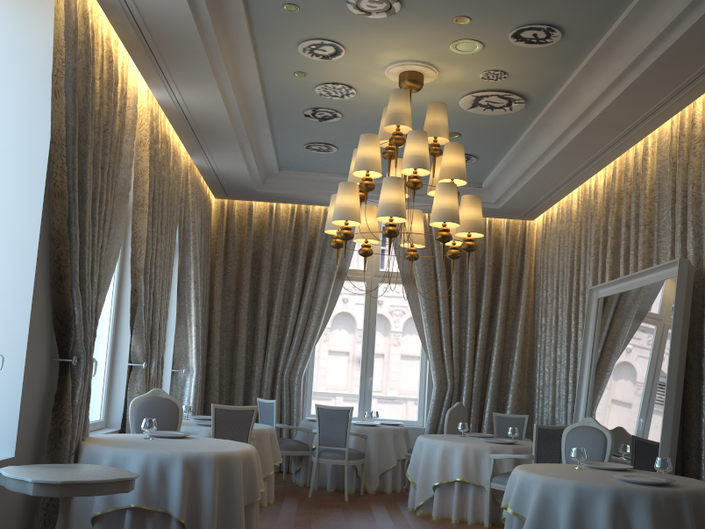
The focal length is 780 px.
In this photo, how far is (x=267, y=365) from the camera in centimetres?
1157

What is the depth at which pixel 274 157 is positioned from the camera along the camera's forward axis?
10298mm

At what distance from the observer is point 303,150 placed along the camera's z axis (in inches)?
397

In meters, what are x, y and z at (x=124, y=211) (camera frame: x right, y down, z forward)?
(-2.07, -0.48, 7.05)

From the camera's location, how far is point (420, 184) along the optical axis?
666 cm

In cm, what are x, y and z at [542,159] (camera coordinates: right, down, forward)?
(221, -123, 912)

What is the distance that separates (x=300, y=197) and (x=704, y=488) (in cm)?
740

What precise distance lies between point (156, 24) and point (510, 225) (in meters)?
7.43

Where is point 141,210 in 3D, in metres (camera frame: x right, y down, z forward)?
(-2.12, -0.54, 7.82)

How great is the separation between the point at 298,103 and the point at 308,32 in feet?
5.77

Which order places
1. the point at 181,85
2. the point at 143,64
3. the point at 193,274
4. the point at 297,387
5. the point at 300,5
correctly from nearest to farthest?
the point at 300,5, the point at 143,64, the point at 181,85, the point at 193,274, the point at 297,387

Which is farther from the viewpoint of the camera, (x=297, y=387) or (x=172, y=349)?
(x=297, y=387)

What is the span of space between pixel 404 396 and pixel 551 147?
35.5 ft

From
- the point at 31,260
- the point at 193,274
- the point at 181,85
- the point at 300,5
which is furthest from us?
the point at 193,274

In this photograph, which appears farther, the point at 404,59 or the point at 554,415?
the point at 554,415

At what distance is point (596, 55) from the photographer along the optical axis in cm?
662

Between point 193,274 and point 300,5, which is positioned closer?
point 300,5

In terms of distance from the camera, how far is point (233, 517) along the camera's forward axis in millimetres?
5780

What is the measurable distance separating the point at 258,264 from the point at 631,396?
642cm

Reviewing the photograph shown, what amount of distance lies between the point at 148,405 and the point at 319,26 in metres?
3.77

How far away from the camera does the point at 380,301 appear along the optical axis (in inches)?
741

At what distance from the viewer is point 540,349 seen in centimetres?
1139

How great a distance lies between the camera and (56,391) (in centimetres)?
580
